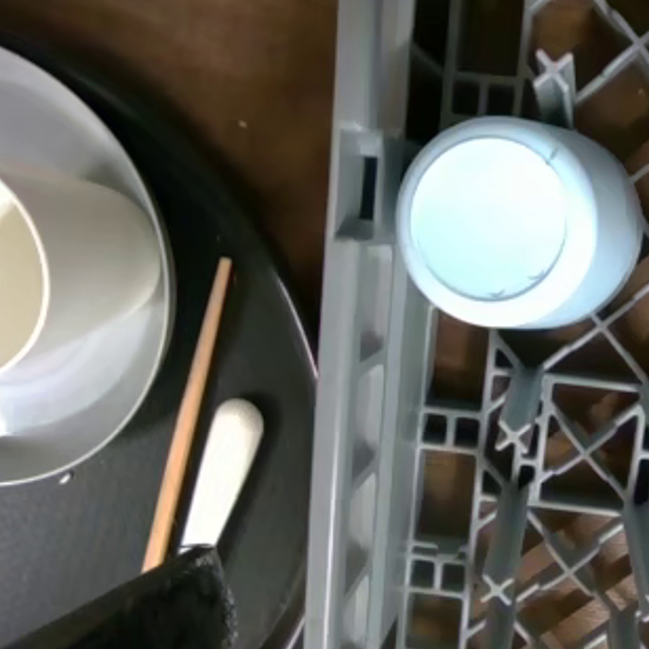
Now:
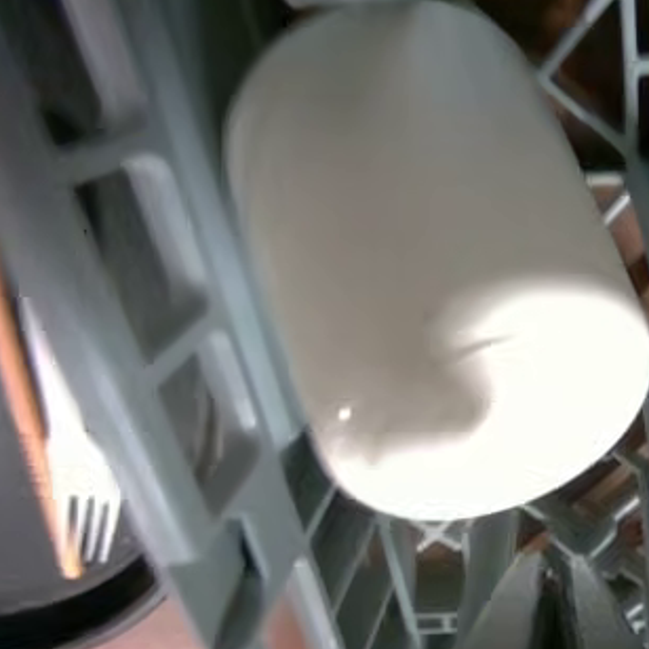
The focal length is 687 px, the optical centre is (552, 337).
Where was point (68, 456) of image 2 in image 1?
hidden
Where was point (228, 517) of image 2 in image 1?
out of view
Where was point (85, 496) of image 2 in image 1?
out of view
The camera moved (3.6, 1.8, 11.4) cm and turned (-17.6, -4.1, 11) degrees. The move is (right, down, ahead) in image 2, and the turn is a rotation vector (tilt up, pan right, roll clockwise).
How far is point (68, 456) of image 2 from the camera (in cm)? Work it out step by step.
Match in image 1: hidden, so can't triangulate
Estimated depth: about 24.6 cm
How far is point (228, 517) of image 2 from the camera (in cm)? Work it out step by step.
Match in image 1: out of view, so can't triangulate
Estimated depth: about 15.5 cm
